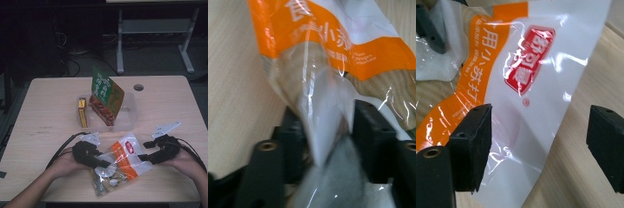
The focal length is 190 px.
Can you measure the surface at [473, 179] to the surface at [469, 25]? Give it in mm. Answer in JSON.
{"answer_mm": 121}
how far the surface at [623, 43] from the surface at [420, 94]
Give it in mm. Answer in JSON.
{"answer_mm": 186}
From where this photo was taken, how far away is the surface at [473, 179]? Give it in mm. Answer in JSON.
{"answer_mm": 69}
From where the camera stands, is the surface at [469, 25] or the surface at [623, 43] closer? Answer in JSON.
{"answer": "surface at [469, 25]"}
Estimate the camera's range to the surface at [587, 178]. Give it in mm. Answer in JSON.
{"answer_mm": 125}
